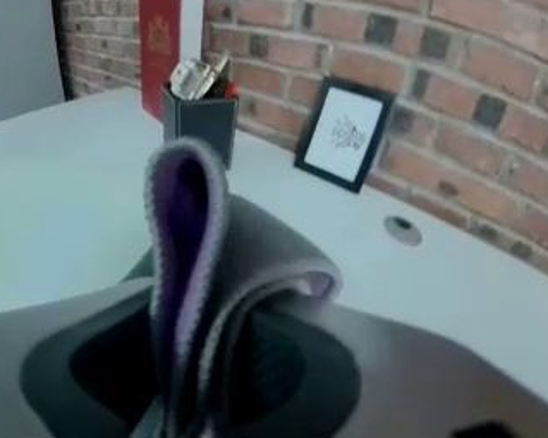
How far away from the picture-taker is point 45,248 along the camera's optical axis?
219mm

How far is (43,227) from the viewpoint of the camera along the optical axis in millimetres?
233

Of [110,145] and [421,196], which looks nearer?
[110,145]

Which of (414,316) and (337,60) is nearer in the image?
(414,316)

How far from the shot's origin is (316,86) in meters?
0.399

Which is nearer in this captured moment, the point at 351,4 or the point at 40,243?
the point at 40,243

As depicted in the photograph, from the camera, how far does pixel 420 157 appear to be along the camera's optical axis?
0.397 meters

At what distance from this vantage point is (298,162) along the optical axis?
16.97 inches

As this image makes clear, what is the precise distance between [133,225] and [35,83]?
84.8 centimetres

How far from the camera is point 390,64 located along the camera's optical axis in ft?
1.095

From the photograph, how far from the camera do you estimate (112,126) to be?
42.0 cm

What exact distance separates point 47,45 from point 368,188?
41.81 inches

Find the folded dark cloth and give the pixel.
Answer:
[205,273]

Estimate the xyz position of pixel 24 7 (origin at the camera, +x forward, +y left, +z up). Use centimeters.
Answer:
(37.9, 75.9, 63.4)

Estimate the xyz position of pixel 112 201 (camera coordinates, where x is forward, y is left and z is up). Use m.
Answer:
(0.293, 0.206, 0.014)

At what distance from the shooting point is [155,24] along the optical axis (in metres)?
0.342

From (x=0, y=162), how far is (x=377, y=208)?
0.619m

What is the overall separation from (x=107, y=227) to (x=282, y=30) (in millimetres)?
403
